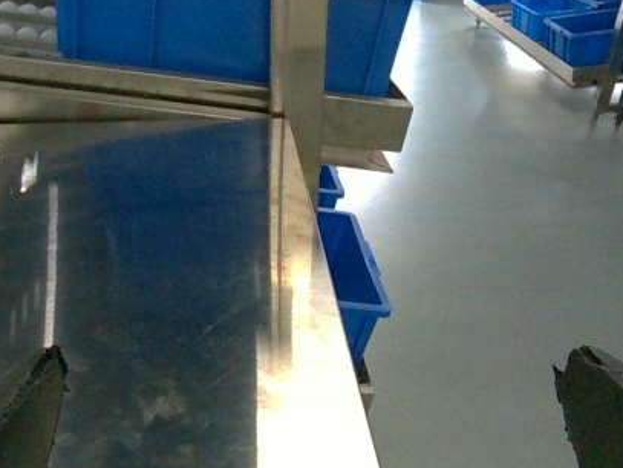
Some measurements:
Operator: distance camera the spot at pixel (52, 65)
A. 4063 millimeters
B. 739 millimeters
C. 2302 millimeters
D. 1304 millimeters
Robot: B
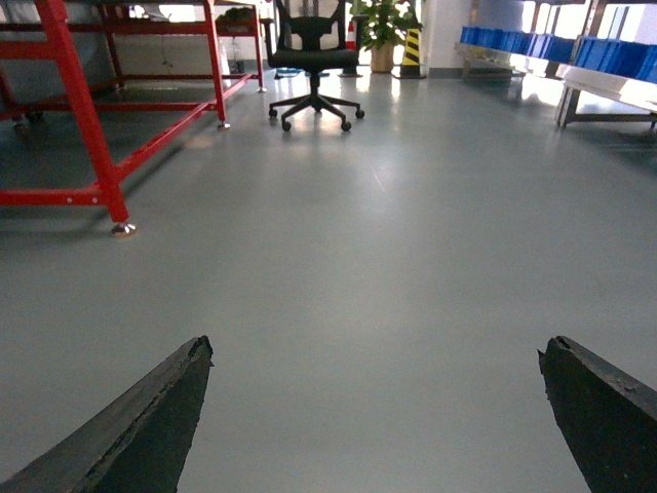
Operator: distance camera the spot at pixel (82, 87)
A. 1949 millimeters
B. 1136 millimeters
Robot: B
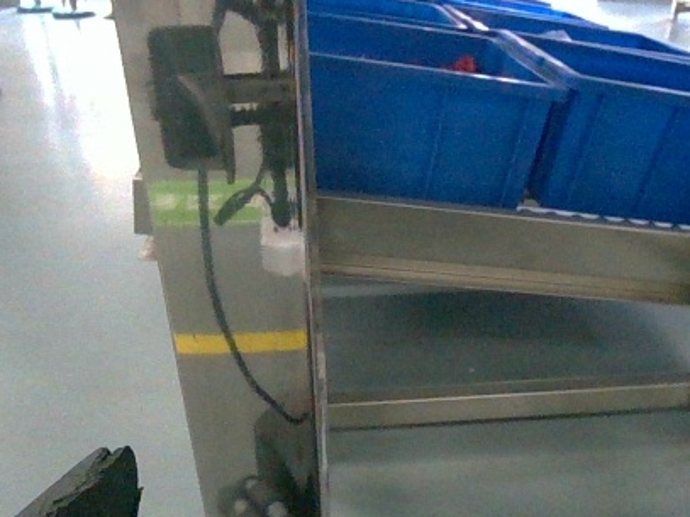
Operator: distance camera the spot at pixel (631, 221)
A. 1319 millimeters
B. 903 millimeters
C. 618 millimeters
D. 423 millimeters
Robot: B
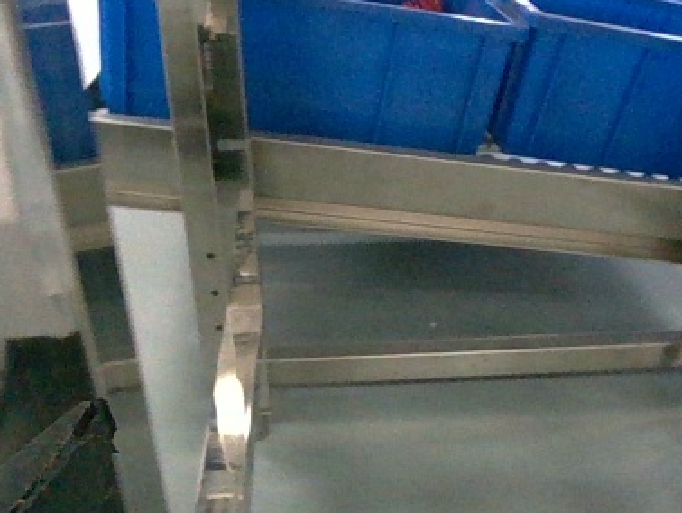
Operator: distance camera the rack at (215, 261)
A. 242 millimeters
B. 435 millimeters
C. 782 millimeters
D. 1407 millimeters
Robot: C
